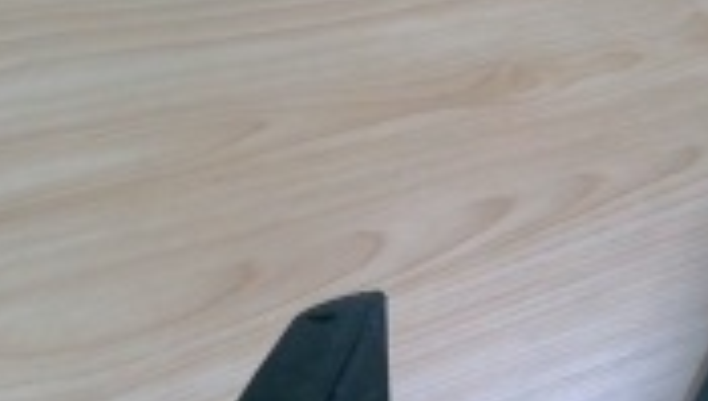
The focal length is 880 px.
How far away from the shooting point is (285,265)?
28.4cm

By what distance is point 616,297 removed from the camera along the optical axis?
281 mm

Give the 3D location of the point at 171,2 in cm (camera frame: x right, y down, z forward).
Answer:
(-6.9, -7.6, 37.4)

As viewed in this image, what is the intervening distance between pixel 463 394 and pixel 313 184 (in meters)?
0.094

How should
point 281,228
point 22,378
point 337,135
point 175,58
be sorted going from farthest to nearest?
point 175,58
point 337,135
point 281,228
point 22,378

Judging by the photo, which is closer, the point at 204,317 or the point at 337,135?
the point at 204,317

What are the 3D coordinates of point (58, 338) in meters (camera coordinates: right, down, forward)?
(-0.082, 0.040, 0.262)

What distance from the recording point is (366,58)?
1.173 ft

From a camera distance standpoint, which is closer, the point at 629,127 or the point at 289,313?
the point at 289,313

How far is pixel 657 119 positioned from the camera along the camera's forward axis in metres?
0.344

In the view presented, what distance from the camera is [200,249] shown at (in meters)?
0.287

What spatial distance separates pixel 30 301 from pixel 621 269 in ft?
0.604

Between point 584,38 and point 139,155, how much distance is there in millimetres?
190

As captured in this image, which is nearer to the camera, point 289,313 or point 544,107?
point 289,313

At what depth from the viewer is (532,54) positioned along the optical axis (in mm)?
367

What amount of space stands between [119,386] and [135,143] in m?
0.096

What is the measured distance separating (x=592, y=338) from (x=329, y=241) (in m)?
0.091

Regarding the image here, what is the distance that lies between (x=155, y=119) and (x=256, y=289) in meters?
0.083

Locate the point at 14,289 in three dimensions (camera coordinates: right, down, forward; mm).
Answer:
(-97, 27, 273)

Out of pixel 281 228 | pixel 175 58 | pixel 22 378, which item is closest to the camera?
pixel 22 378

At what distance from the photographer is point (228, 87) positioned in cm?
34.1

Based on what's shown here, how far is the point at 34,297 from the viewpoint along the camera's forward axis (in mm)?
271

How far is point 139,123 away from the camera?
1.065 feet
